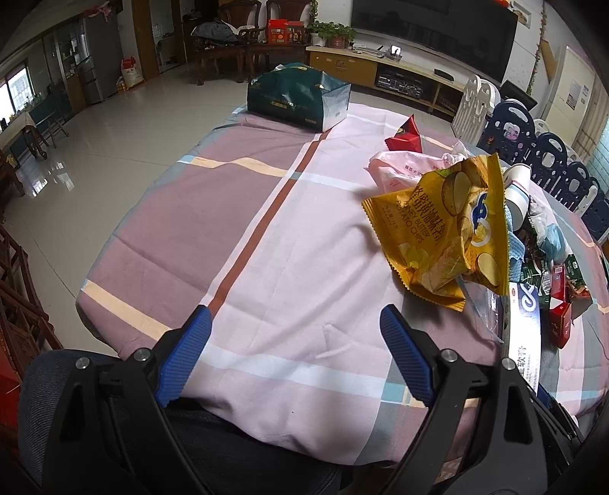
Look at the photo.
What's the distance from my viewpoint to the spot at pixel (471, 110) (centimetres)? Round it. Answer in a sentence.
The spot at pixel (471, 110) is at a depth of 114 centimetres.
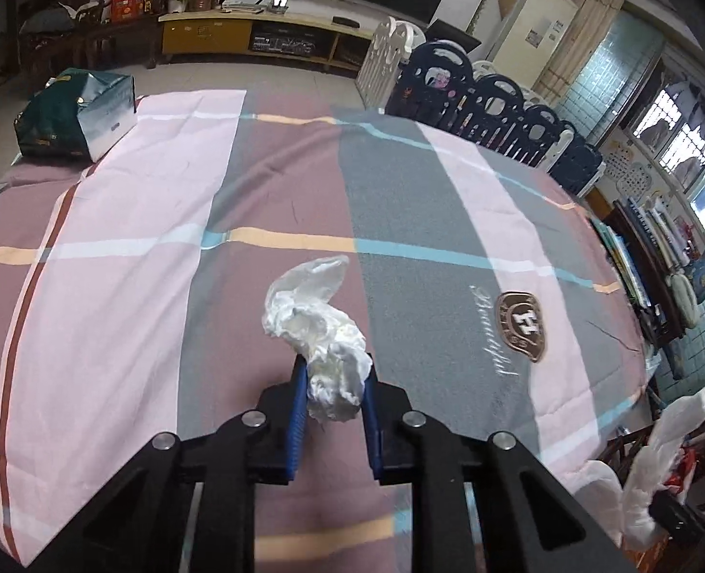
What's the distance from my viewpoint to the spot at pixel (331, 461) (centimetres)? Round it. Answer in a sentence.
The spot at pixel (331, 461) is at a depth of 14 centimetres.
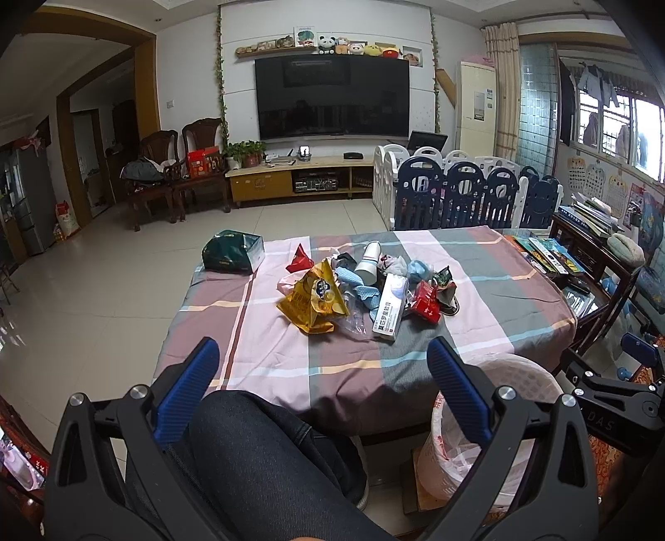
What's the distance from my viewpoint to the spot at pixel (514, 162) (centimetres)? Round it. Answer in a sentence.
The spot at pixel (514, 162) is at a depth of 222 centimetres.
